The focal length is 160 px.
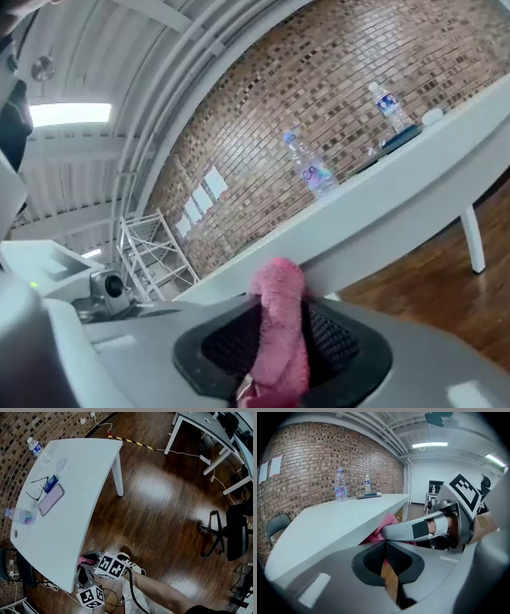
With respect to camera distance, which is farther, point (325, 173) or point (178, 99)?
point (178, 99)

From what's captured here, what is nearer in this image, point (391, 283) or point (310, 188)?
point (310, 188)

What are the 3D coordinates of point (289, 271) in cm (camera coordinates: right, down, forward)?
(2.2, 4.5, 9.4)

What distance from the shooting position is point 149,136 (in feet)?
6.17

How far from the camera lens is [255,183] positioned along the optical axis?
1.45 meters

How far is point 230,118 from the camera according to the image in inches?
59.34

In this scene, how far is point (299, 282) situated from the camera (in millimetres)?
92

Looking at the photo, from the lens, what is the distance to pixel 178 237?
2319mm

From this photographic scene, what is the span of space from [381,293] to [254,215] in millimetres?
1237

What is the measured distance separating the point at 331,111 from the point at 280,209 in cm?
91.7

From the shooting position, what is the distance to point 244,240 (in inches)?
63.74

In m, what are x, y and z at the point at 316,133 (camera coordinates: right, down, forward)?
(0.458, -0.566, 1.105)

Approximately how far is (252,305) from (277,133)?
4.521ft

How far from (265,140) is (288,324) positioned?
1416mm

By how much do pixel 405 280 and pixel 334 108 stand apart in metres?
1.33

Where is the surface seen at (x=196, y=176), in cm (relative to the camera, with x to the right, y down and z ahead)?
(-71.8, -33.8, 187.9)

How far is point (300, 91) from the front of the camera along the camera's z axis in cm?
111.9

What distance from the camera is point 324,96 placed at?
1.02 meters

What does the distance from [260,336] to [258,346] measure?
1.1 centimetres

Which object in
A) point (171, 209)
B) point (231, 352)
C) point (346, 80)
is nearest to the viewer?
point (231, 352)

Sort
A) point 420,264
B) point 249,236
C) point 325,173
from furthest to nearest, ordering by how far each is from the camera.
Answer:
point 249,236 → point 420,264 → point 325,173

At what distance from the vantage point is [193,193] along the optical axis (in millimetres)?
1942

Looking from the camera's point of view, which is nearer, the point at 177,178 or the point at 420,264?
the point at 420,264
